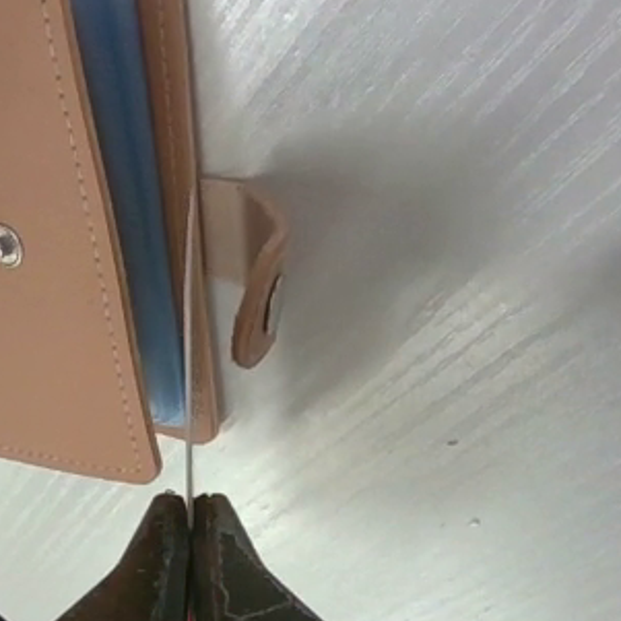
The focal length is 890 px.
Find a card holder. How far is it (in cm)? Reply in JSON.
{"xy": [1, 182], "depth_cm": 16.5}
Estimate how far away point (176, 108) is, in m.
0.169
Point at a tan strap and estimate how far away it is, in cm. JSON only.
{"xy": [238, 211], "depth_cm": 17.5}
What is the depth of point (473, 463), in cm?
18.6
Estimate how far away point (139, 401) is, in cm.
17.6
